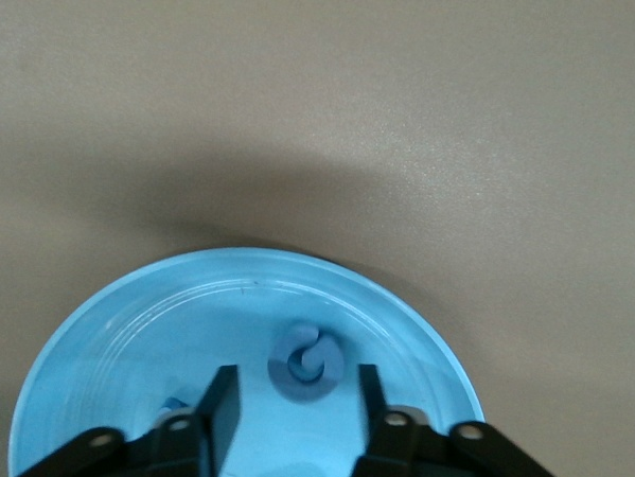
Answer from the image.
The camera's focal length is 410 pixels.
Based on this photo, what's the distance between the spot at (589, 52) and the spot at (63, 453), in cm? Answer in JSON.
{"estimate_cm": 22.7}
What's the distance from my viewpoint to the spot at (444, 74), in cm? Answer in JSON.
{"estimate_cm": 16.7}
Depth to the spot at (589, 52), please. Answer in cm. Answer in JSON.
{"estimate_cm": 16.5}
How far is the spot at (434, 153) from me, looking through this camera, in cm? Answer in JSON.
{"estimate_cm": 17.2}
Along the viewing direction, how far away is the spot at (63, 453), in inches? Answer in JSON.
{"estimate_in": 4.1}
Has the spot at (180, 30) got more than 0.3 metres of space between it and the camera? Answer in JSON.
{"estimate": false}
